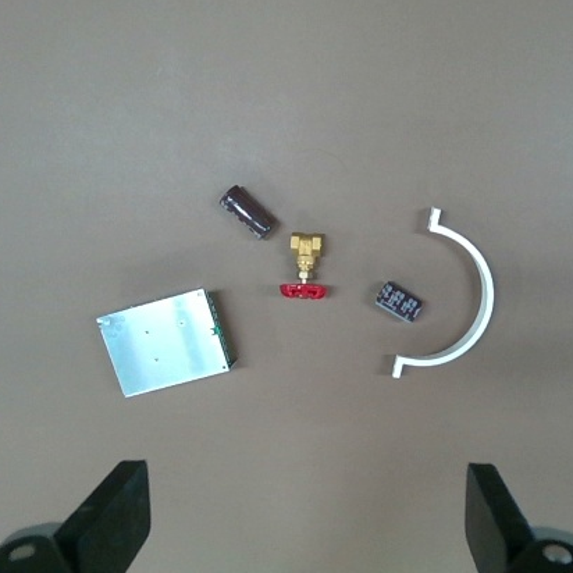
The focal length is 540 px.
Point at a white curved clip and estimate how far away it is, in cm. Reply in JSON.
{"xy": [488, 296], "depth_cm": 60.7}
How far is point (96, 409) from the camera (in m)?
0.666
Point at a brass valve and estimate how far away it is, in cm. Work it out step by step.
Location: (305, 264)
Opposite edges: (306, 234), (306, 280)
Apparent span = 280 - 234 = 46 px
Real span ~ 5.1 cm
Depth = focal length * real span / apparent span = 540 * 5.1 / 46 = 59.9 cm
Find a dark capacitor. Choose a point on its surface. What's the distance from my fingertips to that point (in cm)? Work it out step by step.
Where the fingertips would meet: pixel (307, 493), depth ~ 16.4 cm
Dark capacitor: pixel (248, 212), depth ~ 59.5 cm
Forward = object depth - fingertip depth = 59.5 - 16.4 = 43.1 cm
Right of the fingertips ~ -9.2 cm
Down from the fingertips ~ -14.8 cm
Total distance = sqrt(forward**2 + right**2 + down**2) = sqrt(43.1**2 + (-9.2)**2 + (-14.8)**2) = 46.5 cm
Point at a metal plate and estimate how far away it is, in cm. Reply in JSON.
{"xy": [164, 341], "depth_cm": 61.1}
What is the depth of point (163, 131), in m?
0.610
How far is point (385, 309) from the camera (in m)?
0.636
